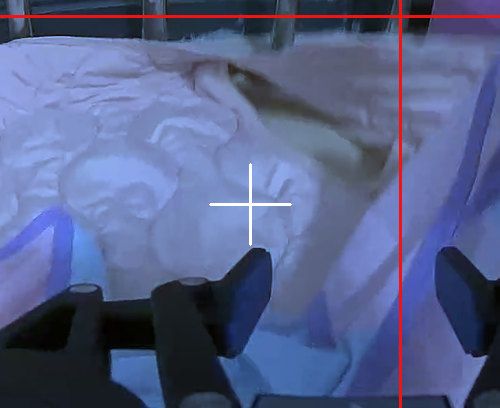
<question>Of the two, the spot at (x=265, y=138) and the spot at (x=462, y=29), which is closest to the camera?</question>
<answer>the spot at (x=265, y=138)</answer>
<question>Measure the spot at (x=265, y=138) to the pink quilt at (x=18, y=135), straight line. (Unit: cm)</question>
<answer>20.4 cm</answer>
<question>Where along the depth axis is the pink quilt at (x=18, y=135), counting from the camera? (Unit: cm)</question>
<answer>37.9 cm</answer>
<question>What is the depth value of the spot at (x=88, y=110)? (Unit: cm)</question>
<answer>40.6 cm</answer>
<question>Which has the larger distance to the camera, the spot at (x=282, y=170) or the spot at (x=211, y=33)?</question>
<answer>the spot at (x=211, y=33)</answer>
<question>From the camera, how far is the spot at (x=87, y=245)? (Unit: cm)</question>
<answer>30.1 cm</answer>
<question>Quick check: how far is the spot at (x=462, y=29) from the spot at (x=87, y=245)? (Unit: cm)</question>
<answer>40.4 cm</answer>
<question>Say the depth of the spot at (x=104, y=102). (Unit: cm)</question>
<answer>41.5 cm</answer>
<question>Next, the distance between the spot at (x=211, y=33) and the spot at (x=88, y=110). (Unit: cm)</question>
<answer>21.5 cm</answer>
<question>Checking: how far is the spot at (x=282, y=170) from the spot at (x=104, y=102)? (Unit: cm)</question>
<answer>17.2 cm</answer>
